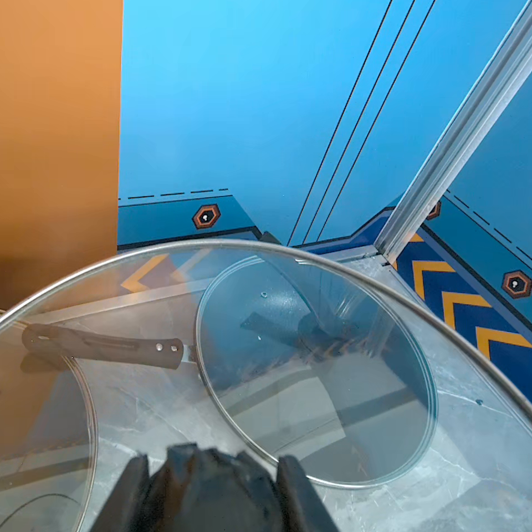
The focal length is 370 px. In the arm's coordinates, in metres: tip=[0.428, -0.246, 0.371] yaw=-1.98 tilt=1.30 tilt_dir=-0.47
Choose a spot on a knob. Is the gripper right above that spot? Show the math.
Knob: pixel (214, 492)
Going straight down, the gripper lands at: (215, 476)
Offset right in the image ≈ -0.005 m
Offset up in the image ≈ -0.009 m
Image right, in the arm's axes = (cos(yaw), sin(yaw)) = (cos(-1.98), sin(-1.98)) = (-0.398, -0.917)
Image up, in the arm's axes = (-sin(yaw), cos(yaw)) = (0.917, -0.398)
Move = offset right × image right + offset up × image up = -0.005 × (-0.398, -0.917) + (-0.009) × (0.917, -0.398) = (-0.006, 0.008) m
Goal = tip + move = (0.428, -0.246) + (-0.006, 0.008) = (0.422, -0.238) m
Length of the move = √((-0.006)² + 0.008²) = 0.010 m
Lined up (within 0.02 m)? 0.010 < 0.02, so yes
